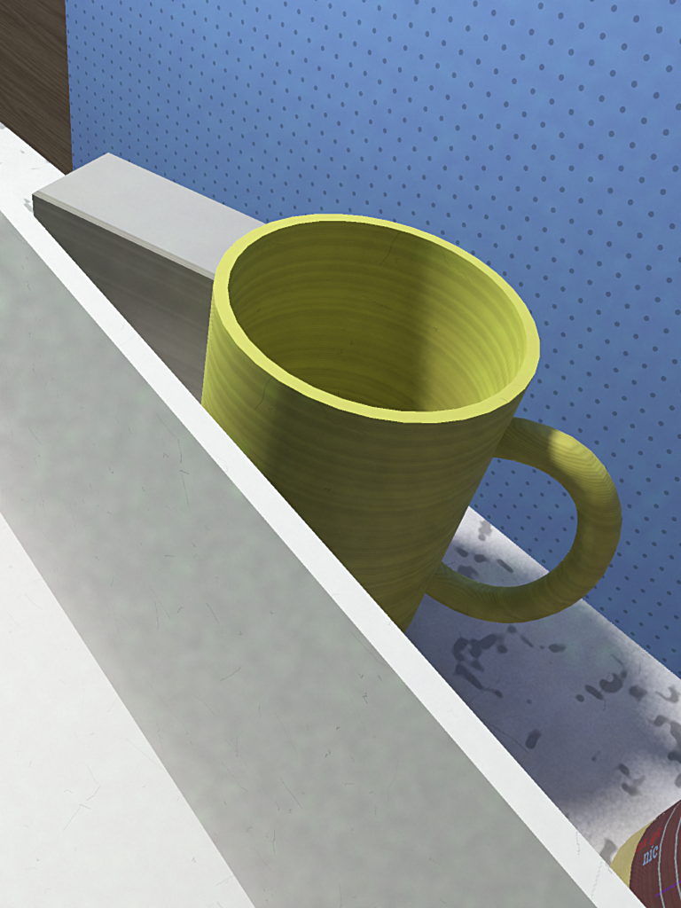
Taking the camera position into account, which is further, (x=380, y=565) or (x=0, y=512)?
(x=0, y=512)

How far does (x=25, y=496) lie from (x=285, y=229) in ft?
0.310

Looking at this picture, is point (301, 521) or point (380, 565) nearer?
point (301, 521)

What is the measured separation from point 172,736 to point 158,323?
0.454ft

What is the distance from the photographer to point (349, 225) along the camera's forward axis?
19.8 cm

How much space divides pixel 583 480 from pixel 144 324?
158 mm

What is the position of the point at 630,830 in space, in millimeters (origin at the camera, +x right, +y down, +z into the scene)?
(77, 100, 211)

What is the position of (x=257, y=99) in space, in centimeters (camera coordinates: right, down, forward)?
(-4.6, -19.8, 44.4)

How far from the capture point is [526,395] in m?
0.403

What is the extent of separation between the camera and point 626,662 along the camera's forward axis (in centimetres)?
24.8

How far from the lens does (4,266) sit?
150 millimetres

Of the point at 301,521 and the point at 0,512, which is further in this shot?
the point at 0,512

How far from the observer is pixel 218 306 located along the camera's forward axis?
16.3cm

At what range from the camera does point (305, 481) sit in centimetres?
16.6

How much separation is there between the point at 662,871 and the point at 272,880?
0.280 ft

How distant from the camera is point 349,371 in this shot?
0.233 m

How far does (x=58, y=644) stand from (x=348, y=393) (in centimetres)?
10.7

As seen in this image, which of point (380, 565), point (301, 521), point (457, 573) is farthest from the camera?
point (457, 573)

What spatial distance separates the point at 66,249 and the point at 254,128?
0.756 ft

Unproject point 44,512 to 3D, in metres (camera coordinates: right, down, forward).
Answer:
(-0.072, 0.014, 0.195)

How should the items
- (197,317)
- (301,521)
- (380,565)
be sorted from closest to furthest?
(301,521) < (380,565) < (197,317)

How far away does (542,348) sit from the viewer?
0.384 meters

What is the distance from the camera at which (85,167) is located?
26.8cm
